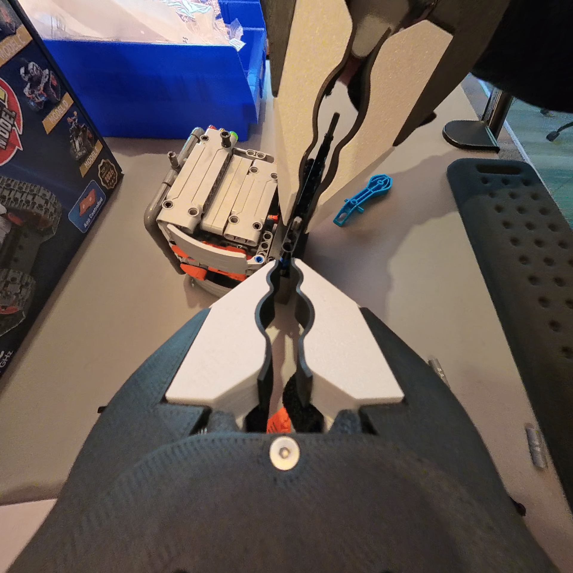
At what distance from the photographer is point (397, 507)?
42mm

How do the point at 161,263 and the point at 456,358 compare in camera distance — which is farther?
the point at 161,263

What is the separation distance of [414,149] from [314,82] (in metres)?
0.292

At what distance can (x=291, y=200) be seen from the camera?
13.6 cm

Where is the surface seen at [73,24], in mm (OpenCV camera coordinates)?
(-200, -246, 227)

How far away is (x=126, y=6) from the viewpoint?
223mm

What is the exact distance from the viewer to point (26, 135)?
18.4cm

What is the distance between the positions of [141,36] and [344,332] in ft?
1.142

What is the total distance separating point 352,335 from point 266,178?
14.0 cm

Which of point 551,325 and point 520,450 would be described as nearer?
point 520,450

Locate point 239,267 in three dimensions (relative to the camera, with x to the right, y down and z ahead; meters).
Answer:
(-0.030, -0.012, 0.156)

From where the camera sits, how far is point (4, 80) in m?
0.166

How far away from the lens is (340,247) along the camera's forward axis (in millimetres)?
256

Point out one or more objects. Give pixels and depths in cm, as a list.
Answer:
- tabletop [388, 279]: 24.0 cm
- black perforated beam [289, 245]: 14.1 cm
- grey brick-built block [217, 198]: 16.6 cm

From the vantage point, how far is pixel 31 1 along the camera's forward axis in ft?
0.695

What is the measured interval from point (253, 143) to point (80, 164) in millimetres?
197

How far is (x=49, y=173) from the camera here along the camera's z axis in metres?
0.205

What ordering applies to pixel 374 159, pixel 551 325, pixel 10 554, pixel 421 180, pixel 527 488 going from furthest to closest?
pixel 421 180 > pixel 551 325 > pixel 527 488 > pixel 10 554 > pixel 374 159
